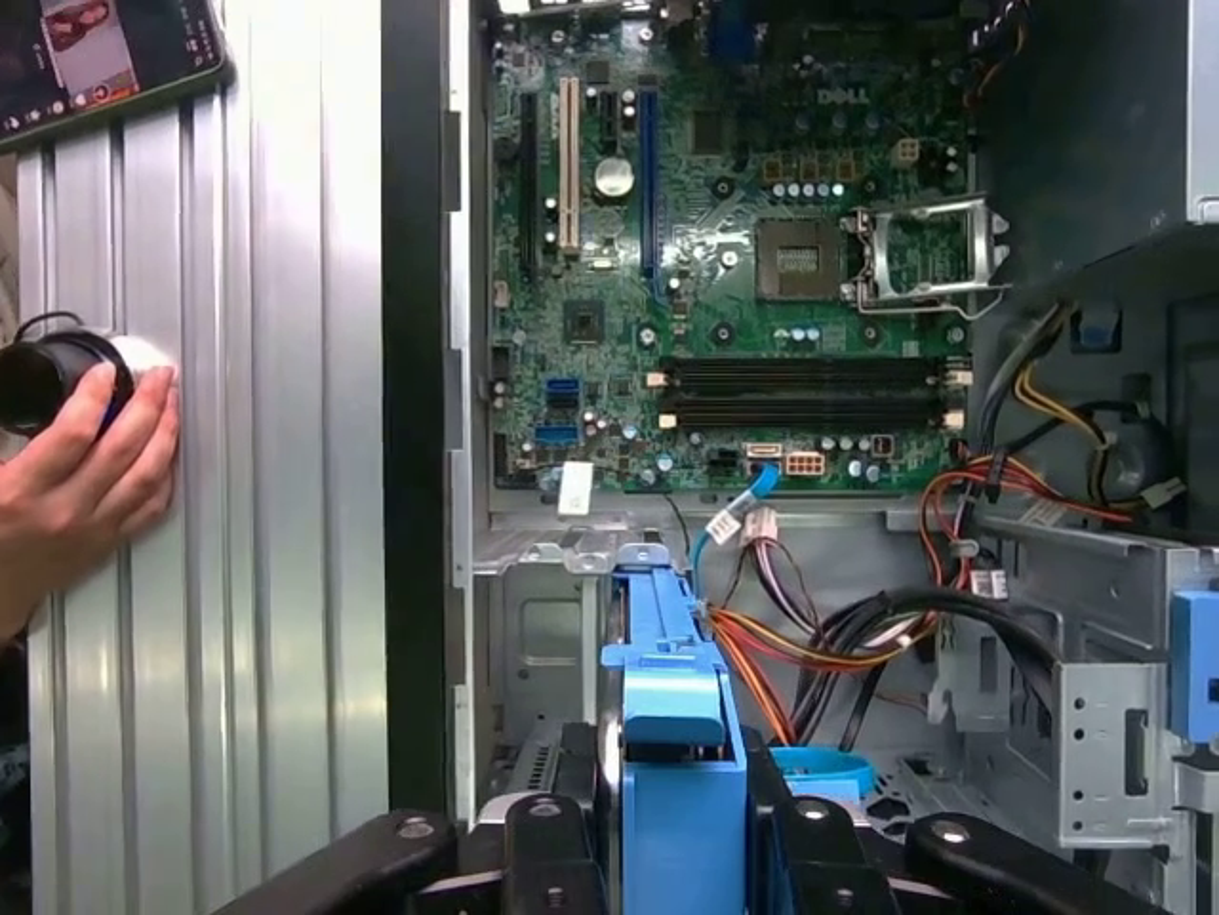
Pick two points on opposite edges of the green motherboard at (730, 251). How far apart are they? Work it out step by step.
Physical size ≈ 21.6 cm
Edge pixels: (728, 486), (733, 63)
Size in the image = √((733 - 728)² + (486 - 63)²) = 423 px
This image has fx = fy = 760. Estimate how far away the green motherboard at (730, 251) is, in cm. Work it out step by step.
Depth = focal length × physical size / size in the image = 760 × 21.6 / 423 = 38.8 cm
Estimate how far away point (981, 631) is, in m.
0.341
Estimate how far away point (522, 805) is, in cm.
11.0
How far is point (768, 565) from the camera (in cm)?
37.5
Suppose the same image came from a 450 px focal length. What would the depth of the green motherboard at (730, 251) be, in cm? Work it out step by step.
Depth = focal length × physical size / size in the image = 450 × 21.6 / 423 = 23.0 cm
